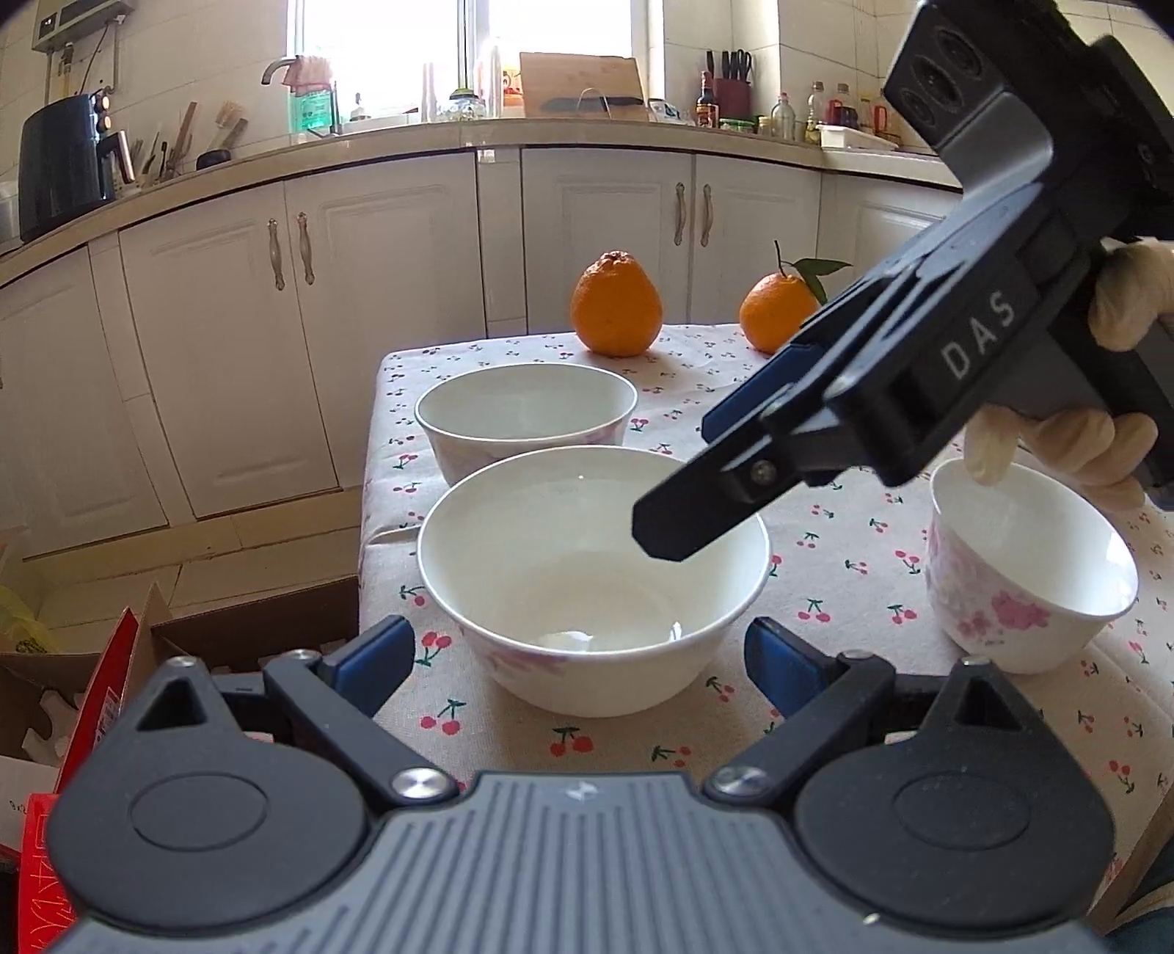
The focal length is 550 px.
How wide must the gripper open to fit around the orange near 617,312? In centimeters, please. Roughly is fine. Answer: 8 cm
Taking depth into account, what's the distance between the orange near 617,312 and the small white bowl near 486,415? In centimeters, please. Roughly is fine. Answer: 21 cm
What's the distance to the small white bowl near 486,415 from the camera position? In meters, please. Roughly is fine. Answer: 0.30 m
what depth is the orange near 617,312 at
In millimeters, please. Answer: 452 mm
